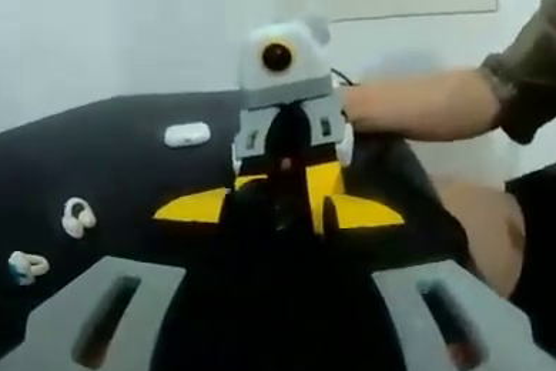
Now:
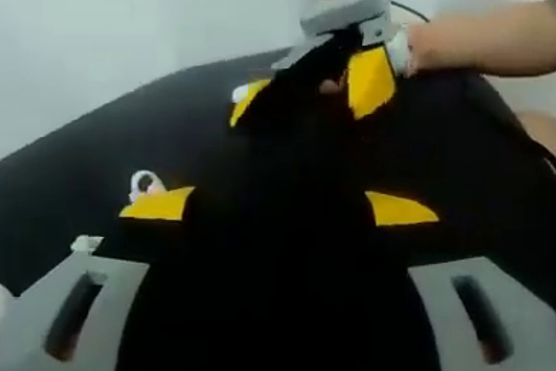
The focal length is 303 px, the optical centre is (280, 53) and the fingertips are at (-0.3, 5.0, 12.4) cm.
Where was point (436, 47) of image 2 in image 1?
[368, 113]
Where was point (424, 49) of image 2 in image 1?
[357, 114]
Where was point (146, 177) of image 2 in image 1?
[78, 205]
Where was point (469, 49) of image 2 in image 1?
[399, 115]
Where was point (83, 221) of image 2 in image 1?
[21, 238]
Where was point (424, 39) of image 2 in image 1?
[357, 104]
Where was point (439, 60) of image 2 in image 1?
[366, 123]
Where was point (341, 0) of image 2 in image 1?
[292, 77]
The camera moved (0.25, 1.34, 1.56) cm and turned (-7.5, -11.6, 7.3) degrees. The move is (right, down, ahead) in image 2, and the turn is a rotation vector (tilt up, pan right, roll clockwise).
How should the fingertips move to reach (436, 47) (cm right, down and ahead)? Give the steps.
In image 1: (368, 113)
Lens distortion: too large to triangulate
Estimated depth ≈ 28.3 cm
Right of the camera ≈ 16.2 cm
Down from the camera ≈ -0.6 cm
From the fingertips = (right, down, depth) − fingertips = (16.2, -0.6, 28.3) − (-0.3, 5.0, 12.4) = (16.5, -5.6, 15.9) cm
If I closed now, would that point be between the fingertips? no
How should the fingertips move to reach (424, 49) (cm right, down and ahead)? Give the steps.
In image 1: (357, 114)
Lens distortion: too large to triangulate
Estimated depth ≈ 28.9 cm
Right of the camera ≈ 14.9 cm
Down from the camera ≈ -0.4 cm
From the fingertips = (right, down, depth) − fingertips = (14.9, -0.4, 28.9) − (-0.3, 5.0, 12.4) = (15.2, -5.4, 16.5) cm
If I closed now, would that point be between the fingertips? no
